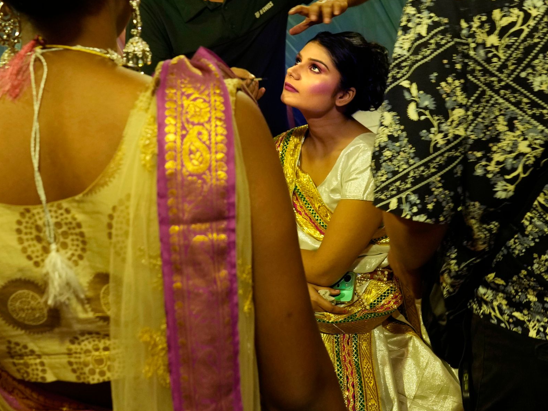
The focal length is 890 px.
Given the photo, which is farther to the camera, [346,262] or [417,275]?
[346,262]

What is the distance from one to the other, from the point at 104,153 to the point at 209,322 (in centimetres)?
23

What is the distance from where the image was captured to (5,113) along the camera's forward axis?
1029 millimetres

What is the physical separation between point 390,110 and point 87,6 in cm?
51

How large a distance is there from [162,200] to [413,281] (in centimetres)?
71

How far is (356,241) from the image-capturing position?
220cm

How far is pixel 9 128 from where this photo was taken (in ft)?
3.36

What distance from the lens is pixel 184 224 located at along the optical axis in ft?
3.39

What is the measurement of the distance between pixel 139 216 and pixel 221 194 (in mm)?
94

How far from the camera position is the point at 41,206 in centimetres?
103

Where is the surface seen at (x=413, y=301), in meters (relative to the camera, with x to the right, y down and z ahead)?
(0.36, 0.25, 2.32)

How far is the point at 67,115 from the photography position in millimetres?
1026

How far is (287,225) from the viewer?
3.60 feet

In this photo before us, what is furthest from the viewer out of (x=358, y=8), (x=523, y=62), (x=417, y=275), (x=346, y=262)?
(x=358, y=8)

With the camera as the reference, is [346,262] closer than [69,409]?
No

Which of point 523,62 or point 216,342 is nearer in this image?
point 216,342

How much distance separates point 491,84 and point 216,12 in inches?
63.5

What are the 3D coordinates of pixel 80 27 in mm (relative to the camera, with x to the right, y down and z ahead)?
(-231, -214, 1063)

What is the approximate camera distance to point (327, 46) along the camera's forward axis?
2.36m

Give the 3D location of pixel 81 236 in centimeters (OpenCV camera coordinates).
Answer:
(-22, 3, 105)

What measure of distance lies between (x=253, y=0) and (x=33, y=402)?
193cm

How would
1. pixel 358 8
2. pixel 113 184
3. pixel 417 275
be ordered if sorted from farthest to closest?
pixel 358 8, pixel 417 275, pixel 113 184

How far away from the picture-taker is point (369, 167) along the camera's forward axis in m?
2.23
